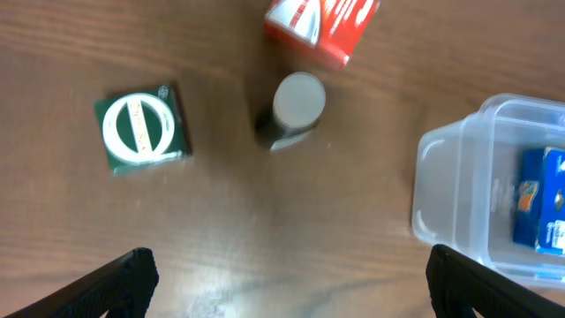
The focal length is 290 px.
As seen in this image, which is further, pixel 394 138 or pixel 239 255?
pixel 394 138

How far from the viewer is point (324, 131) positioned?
11.22 inches

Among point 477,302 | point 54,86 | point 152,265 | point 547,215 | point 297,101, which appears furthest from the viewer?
point 547,215

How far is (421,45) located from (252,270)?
29.1 centimetres

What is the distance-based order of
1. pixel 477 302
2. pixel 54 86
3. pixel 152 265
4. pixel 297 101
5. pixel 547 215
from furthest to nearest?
pixel 547 215 > pixel 54 86 > pixel 297 101 > pixel 152 265 > pixel 477 302

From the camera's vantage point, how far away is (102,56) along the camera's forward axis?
0.26 m

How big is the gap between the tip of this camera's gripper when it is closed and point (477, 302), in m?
0.06

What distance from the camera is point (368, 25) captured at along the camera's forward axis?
302 mm

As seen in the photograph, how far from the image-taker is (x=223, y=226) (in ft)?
0.86

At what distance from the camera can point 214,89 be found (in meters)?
0.27

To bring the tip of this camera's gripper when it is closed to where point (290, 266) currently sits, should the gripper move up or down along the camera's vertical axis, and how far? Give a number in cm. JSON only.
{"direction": "down", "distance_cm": 6.6}

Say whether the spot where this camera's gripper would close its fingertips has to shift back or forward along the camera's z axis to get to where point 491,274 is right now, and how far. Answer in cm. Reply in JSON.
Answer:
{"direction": "back", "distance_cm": 2.5}

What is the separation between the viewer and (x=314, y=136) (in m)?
0.28

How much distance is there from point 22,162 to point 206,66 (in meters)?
0.18

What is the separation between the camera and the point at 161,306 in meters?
0.25

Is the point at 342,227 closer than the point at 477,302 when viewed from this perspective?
No

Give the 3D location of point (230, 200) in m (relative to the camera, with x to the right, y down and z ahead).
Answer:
(-0.050, 0.037, 0.266)

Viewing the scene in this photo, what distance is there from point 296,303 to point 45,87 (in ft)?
0.98

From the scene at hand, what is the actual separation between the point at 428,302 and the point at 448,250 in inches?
9.78

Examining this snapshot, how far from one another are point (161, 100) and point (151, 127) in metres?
0.03

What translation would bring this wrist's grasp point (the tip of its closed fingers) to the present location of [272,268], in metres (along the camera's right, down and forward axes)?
(-0.011, 0.067, 0.171)

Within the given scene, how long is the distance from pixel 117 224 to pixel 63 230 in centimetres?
4.4

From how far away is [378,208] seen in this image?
28.6 centimetres

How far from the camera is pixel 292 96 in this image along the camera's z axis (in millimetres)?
170

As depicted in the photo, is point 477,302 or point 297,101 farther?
point 297,101

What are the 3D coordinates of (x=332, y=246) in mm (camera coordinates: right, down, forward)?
(46, 84, 276)

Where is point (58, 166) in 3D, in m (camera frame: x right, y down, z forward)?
(-0.198, 0.006, 0.248)
